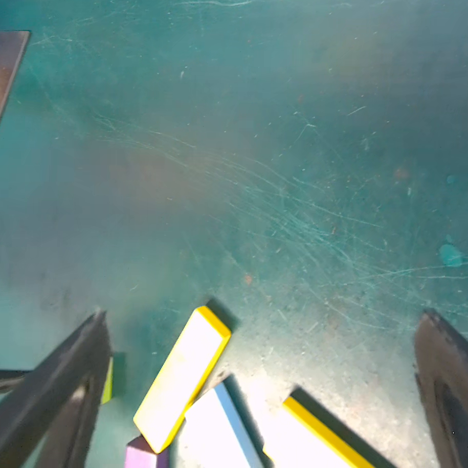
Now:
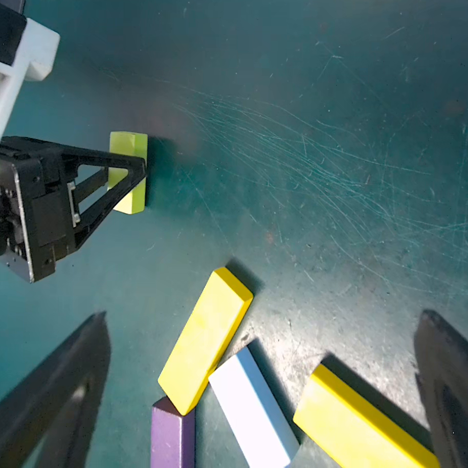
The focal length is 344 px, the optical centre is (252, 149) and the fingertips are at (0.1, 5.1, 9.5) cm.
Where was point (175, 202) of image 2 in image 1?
[162, 245]
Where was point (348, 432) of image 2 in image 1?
[313, 458]
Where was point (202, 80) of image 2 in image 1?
[194, 135]
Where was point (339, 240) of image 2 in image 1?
[309, 282]
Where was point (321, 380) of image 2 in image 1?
[292, 410]
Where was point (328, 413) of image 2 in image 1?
[296, 442]
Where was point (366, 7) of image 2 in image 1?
[336, 88]
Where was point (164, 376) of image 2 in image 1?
[140, 414]
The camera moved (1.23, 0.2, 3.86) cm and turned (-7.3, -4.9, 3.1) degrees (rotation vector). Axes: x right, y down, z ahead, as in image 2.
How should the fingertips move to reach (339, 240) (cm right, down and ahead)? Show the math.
Match in image 1: (309, 282)
Lens distortion: small
Corrected for the turn = (309, 282) rotated by (7.3, 4.9, -3.1) degrees = (343, 232)
Parallax in y = 232 - 240 = -8 px, too small to triangulate
Depth by eye: about 21.2 cm
Right of the camera: about 5.4 cm
Down from the camera: about 5.2 cm
From the fingertips = (right, down, depth) - fingertips = (5.4, 5.2, 21.2) - (0.1, 5.1, 9.5) = (5.3, 0.1, 11.7) cm
If I closed now, would that point be between the fingertips? no
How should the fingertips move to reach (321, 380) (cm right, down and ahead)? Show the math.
Match in image 1: (292, 410)
Lens distortion: small, but non-square pixels can throw off triangulation
Depth by eye: about 19.3 cm
Right of the camera: about 3.9 cm
Down from the camera: about 12.2 cm
From the fingertips = (right, down, depth) - fingertips = (3.9, 12.2, 19.3) - (0.1, 5.1, 9.5) = (3.8, 7.1, 9.8) cm
If I closed now, would that point be between the fingertips? no
